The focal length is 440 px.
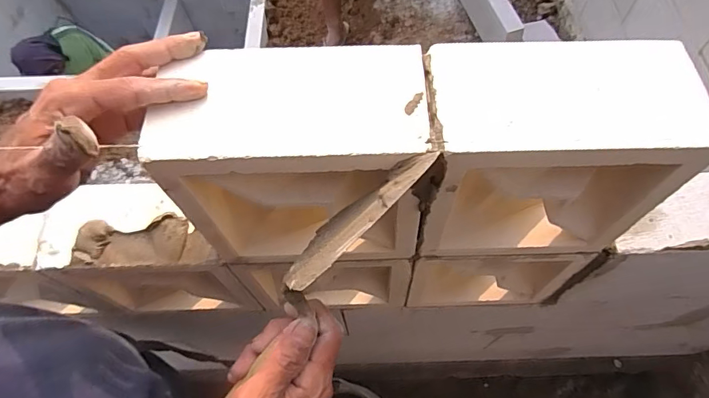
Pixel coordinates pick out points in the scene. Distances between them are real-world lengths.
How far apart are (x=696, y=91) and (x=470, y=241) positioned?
0.225 m

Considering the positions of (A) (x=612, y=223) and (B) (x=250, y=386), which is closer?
(B) (x=250, y=386)

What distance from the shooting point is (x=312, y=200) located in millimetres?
367

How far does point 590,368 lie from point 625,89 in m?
1.041

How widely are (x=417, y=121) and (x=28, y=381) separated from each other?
305mm

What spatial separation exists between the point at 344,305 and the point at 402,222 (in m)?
0.276

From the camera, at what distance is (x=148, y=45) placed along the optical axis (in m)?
0.329

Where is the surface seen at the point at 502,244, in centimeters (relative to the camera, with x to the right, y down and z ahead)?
(15.1, 4.6, 44.6)

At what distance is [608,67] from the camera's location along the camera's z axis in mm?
322

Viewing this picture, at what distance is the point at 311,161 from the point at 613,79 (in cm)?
22.9

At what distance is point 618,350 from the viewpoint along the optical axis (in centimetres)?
100.0

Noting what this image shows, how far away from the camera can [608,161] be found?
11.93 inches

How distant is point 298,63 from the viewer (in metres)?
0.341

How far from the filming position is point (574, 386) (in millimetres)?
1179

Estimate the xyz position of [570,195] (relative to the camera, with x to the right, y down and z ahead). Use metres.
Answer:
(0.179, -0.003, 0.358)

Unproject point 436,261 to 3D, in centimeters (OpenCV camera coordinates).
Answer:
(9.0, 6.8, 47.8)

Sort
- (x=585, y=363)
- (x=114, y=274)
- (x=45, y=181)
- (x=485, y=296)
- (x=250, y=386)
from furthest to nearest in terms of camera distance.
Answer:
(x=585, y=363)
(x=485, y=296)
(x=114, y=274)
(x=250, y=386)
(x=45, y=181)

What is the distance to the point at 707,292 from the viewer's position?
0.597 meters

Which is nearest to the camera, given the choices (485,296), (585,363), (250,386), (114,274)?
(250,386)

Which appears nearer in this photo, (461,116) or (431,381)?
(461,116)

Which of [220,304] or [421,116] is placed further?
[220,304]

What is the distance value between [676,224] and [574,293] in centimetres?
19.9

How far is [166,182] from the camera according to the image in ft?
1.088
